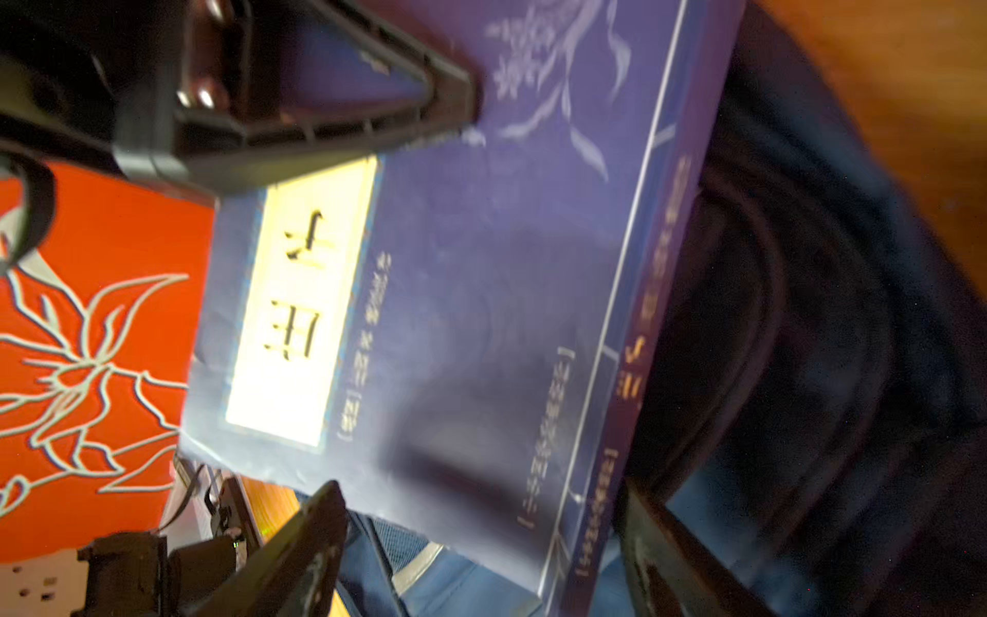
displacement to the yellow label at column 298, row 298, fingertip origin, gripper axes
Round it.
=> Left: 6 centimetres, up: 4 centimetres, forward: 4 centimetres
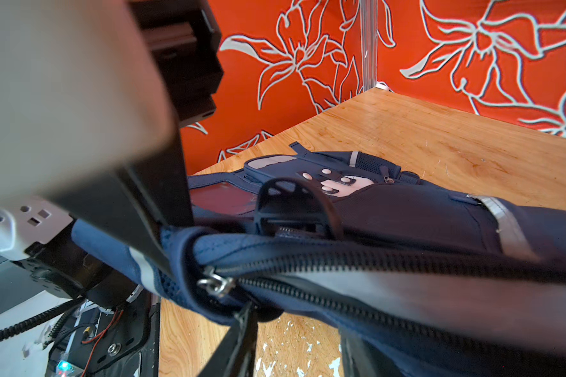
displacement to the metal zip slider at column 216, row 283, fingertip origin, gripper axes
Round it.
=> Left: 3 centimetres, up: 2 centimetres, back: 1 centimetre
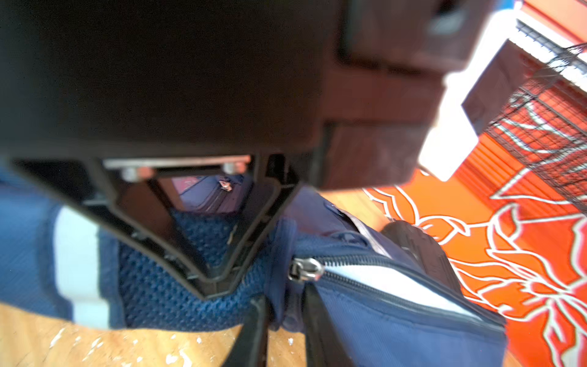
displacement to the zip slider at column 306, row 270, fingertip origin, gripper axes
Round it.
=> Right: 1 centimetre, up: 1 centimetre, forward: 1 centimetre
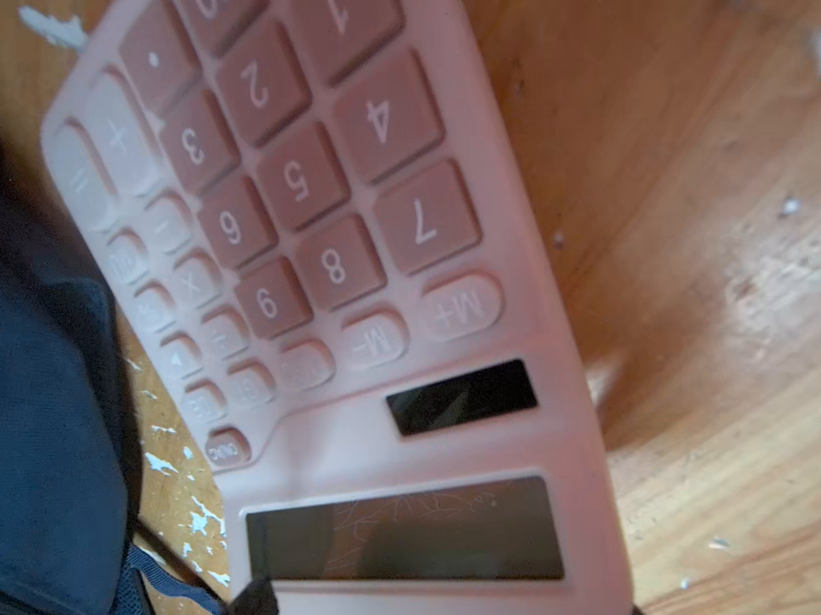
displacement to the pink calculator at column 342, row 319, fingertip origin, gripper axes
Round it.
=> Left: 2 centimetres, up: 6 centimetres, forward: 1 centimetre
